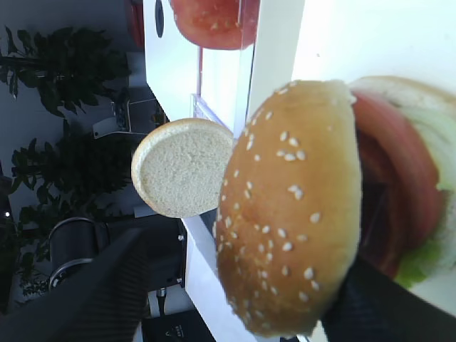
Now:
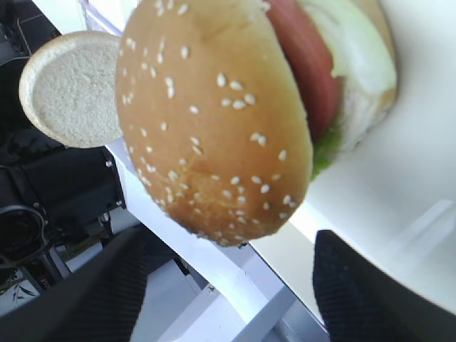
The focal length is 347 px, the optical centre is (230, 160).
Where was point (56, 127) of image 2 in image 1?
[152, 193]
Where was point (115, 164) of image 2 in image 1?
[186, 239]
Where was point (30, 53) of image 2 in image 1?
[132, 129]
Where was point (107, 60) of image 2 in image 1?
[209, 144]
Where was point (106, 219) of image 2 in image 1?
[162, 295]
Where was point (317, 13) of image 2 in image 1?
[426, 132]
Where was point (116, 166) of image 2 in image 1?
[187, 241]
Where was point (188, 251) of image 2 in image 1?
out of view
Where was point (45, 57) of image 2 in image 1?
[162, 134]
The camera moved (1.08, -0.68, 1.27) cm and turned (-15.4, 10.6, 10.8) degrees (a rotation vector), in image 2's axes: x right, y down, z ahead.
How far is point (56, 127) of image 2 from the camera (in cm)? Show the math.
Same point in image 1: (152, 193)
Lens distortion: small
Without the rotation = (152, 193) rotated by (15.4, -10.6, -10.8) degrees = (79, 120)
Shift in x = 79 - 56 = 23 px
Pixels from centre = 79 - 230 = -151 px
Depth = (focal length * move right - pixels from centre * move ahead) / shift = (347 * 1.08 - (-151) * 1.27) / 23 = (374.76 - (-191.77)) / 23 = 566.53 / 23 = 24.6 cm
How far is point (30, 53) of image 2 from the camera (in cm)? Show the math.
Same point in image 1: (132, 129)
Lens distortion: small
Without the rotation = (132, 129) rotated by (15.4, -10.6, -10.8) degrees = (35, 53)
Shift in x = 35 - 30 = 5 px, too small to triangulate
Depth: about 305.6 cm
